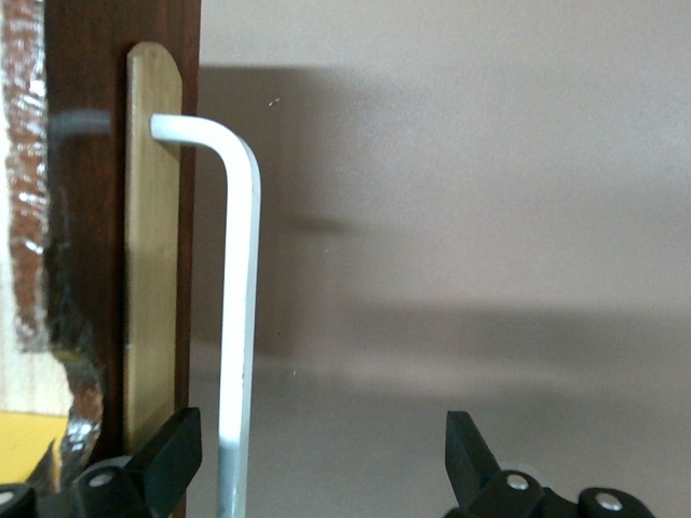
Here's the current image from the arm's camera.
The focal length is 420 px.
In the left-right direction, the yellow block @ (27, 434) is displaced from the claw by 9 cm left.
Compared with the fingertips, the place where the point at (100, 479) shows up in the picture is lower.
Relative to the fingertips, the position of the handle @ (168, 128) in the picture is higher.
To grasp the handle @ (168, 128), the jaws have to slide left.
